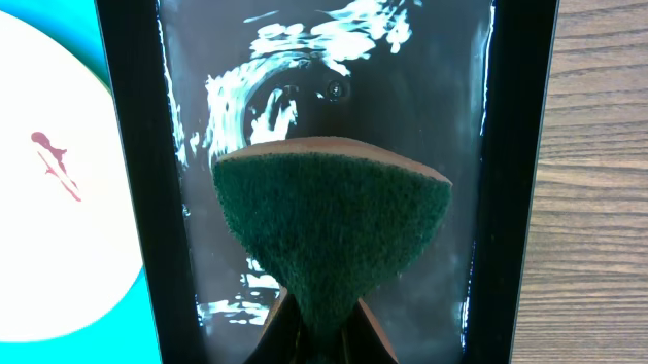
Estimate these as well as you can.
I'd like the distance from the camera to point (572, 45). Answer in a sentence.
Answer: Point (572, 45) has a depth from the camera of 17.6 cm.
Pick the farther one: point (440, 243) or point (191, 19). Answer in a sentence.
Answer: For point (440, 243) versus point (191, 19), the deeper object is point (440, 243).
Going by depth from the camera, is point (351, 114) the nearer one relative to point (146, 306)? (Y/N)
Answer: Y
